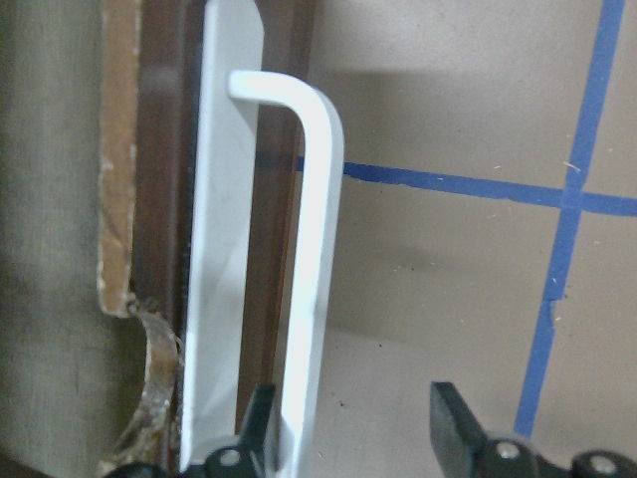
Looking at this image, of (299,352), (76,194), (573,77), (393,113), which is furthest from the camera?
(393,113)

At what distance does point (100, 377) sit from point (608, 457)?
169 millimetres

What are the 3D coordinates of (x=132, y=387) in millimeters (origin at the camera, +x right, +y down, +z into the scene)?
(-72, 57, 177)

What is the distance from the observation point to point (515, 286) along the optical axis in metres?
0.26

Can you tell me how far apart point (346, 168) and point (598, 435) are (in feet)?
0.67

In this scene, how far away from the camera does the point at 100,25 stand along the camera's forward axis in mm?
162

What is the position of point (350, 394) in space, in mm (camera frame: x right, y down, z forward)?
(20, 99, 298)

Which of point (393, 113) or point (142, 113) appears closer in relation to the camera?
point (142, 113)

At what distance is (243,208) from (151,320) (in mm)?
41

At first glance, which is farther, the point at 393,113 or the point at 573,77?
the point at 393,113

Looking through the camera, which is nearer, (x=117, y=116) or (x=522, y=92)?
(x=117, y=116)

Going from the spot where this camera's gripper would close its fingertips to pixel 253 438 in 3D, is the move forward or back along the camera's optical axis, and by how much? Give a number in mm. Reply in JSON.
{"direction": "back", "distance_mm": 40}

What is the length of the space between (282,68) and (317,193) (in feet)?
0.41

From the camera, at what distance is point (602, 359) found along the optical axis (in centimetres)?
24.4

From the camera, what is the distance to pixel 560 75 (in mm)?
235

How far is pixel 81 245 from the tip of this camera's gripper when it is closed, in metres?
0.12

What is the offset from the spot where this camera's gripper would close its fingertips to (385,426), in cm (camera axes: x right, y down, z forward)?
(2.9, 6.0, 13.1)

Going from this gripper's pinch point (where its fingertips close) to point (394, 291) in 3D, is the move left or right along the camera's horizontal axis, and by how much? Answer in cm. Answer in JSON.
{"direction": "right", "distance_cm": 3.3}

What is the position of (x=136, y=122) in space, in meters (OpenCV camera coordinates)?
(-0.040, -0.025, 0.100)

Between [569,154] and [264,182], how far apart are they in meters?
0.16

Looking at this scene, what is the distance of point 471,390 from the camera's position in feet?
0.89

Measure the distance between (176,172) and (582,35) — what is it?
0.22m

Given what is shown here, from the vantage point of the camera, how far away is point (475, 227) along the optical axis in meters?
0.26

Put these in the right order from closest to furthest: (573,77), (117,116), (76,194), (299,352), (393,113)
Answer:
1. (117,116)
2. (299,352)
3. (76,194)
4. (573,77)
5. (393,113)

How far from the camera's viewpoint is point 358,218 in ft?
0.92

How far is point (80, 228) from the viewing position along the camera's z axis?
174mm

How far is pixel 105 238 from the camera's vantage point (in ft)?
0.34
